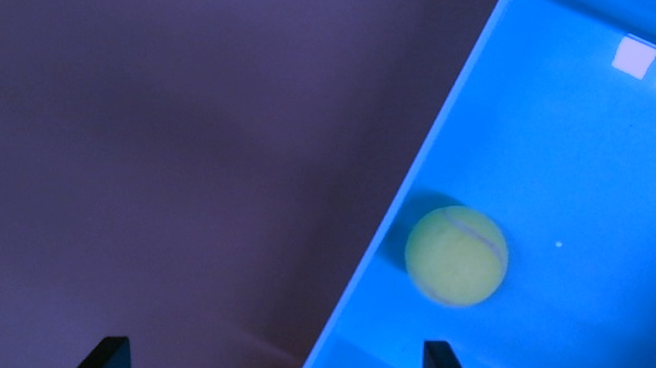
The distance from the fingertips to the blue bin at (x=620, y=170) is 26.9 cm.
